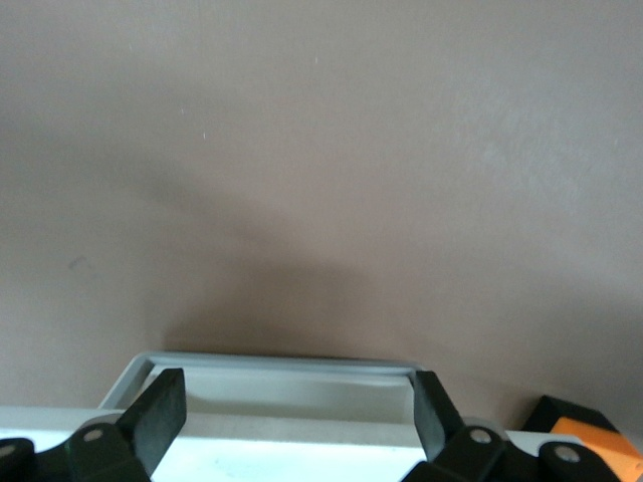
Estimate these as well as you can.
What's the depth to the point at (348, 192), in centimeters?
approx. 33.6 centimeters

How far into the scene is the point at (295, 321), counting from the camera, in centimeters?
approx. 38.0 centimeters

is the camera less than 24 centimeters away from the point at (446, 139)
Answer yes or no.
no

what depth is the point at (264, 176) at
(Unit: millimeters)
approx. 332 millimeters

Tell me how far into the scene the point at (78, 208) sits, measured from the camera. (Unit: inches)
approx. 13.5 inches

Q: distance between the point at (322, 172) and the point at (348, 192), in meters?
approx. 0.028 meters

